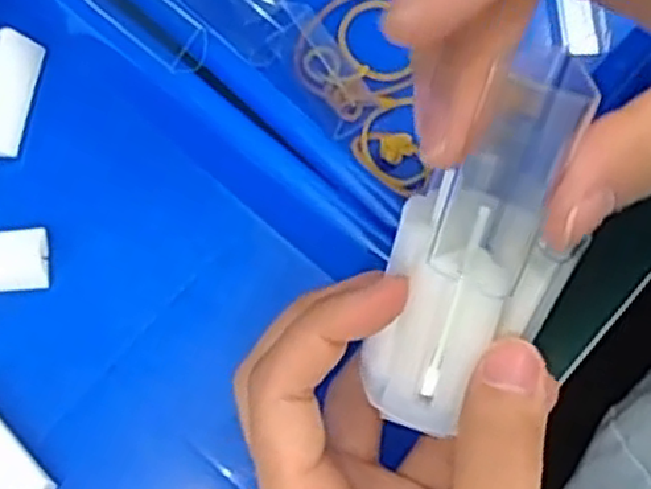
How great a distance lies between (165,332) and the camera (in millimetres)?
314

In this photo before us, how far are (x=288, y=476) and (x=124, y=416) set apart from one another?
11.0 centimetres

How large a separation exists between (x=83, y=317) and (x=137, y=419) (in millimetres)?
41

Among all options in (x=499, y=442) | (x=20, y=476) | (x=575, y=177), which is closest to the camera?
(x=575, y=177)

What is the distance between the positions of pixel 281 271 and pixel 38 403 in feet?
0.314

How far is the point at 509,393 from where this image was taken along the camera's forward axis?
0.210 metres

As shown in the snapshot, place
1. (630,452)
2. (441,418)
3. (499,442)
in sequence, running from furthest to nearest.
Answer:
(630,452) → (441,418) → (499,442)

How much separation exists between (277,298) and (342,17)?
4.50 inches

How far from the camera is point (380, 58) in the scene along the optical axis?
351 mm

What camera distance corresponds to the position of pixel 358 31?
1.156 feet

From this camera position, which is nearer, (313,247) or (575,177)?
(575,177)

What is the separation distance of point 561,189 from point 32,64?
22.9 centimetres

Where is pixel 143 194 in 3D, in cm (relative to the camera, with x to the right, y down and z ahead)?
(-6.7, -1.8, 33.1)

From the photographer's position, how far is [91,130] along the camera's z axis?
338mm

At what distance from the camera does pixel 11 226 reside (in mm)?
320

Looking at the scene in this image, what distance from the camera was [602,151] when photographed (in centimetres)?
17.8

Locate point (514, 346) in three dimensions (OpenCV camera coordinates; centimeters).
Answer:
(4.5, 2.4, 21.5)

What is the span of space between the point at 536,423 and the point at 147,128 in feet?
0.629

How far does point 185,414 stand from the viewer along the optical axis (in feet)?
1.018

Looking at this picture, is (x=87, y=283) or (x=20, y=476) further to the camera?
(x=87, y=283)

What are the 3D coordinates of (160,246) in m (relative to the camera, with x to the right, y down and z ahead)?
(-0.060, 0.001, 0.324)

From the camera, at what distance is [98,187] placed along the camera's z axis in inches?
13.05

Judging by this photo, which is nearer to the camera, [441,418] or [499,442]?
[499,442]
